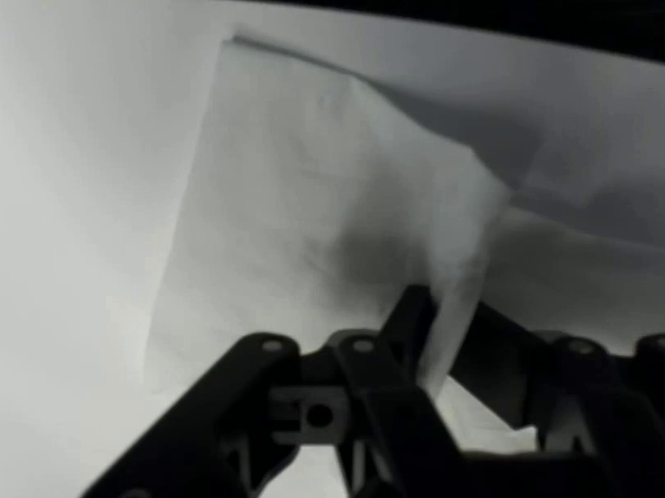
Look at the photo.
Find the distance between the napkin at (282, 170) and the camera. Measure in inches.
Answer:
6.1 inches
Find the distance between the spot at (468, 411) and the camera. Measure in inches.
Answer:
3.9 inches
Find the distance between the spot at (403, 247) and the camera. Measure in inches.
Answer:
6.2 inches
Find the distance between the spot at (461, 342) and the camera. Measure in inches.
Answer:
5.7 inches
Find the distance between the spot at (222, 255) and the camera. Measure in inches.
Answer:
6.5 inches
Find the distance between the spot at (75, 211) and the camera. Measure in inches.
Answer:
6.9 inches
